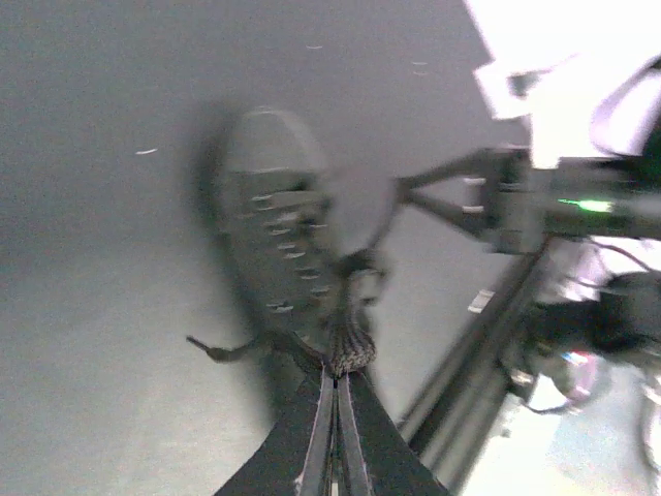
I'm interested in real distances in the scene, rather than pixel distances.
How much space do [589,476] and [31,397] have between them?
600mm

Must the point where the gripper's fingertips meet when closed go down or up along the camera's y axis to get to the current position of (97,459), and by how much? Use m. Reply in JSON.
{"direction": "down", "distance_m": 0.070}

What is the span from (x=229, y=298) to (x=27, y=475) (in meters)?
0.129

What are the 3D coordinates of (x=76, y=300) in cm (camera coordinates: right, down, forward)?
(-13.2, 2.5, 20.9)

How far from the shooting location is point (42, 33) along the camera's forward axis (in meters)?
0.226

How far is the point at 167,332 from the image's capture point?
9.20 inches

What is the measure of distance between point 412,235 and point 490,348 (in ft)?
0.505

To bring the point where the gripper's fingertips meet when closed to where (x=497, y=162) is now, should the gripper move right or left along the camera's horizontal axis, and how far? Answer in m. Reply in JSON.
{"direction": "right", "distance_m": 0.114}

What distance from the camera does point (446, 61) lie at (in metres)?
0.511

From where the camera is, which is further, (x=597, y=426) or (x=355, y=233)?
(x=597, y=426)

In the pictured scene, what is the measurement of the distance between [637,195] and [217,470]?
30.9cm

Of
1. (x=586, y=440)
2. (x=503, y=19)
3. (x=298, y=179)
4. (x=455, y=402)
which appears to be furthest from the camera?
(x=503, y=19)

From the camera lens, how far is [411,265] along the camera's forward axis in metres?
0.382

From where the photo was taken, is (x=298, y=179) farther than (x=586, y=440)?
No

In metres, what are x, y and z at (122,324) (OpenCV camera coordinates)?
(-0.114, 0.040, 0.220)

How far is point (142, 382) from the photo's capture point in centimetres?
21.9

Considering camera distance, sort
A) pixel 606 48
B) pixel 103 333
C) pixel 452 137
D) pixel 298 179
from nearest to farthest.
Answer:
1. pixel 103 333
2. pixel 298 179
3. pixel 452 137
4. pixel 606 48

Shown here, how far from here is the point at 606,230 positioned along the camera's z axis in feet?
0.890

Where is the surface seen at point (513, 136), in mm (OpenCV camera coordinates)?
(266, -166, 588)

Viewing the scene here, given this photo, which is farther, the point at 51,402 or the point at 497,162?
the point at 497,162

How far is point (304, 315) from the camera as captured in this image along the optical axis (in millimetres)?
240

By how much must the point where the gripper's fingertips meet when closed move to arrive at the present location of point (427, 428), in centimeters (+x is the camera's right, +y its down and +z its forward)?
(8.2, 12.0, 25.4)

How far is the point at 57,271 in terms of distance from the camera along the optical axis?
0.206 meters

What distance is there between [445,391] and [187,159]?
0.977ft

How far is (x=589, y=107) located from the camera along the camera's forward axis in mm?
597

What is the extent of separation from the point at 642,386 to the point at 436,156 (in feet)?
1.914

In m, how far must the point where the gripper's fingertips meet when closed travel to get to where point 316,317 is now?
0.146
